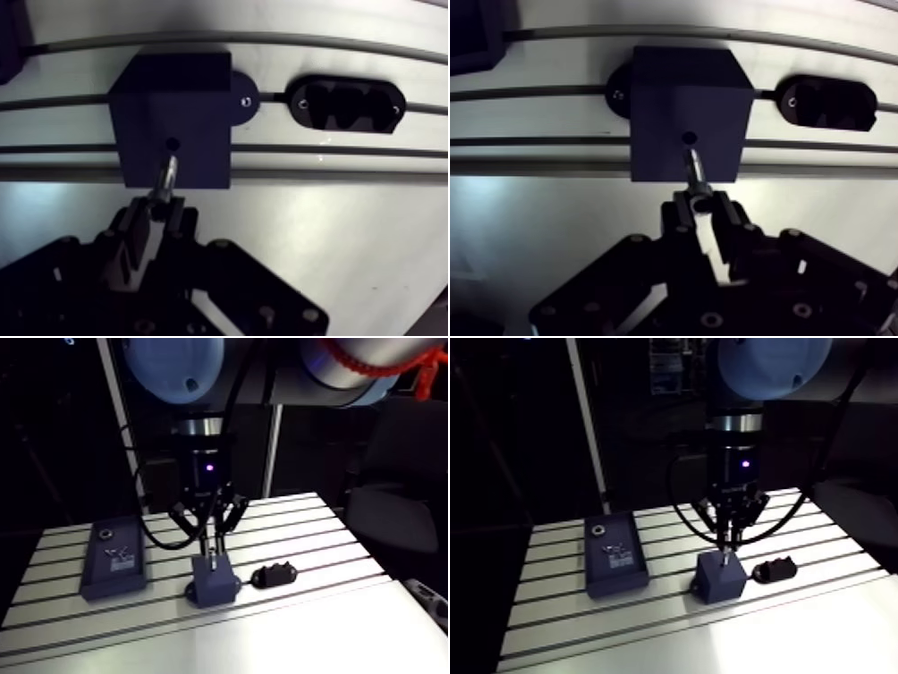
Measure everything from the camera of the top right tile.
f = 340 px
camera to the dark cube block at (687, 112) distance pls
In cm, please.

20.6 cm

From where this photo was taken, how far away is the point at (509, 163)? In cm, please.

30.4 cm

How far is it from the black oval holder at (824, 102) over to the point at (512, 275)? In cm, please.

41.5 cm

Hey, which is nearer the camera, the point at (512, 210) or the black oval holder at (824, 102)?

the black oval holder at (824, 102)

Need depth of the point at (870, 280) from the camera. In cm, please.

10.4 cm

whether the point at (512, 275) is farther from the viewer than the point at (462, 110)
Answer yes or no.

yes

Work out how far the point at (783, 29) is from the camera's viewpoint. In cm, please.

24.2 cm

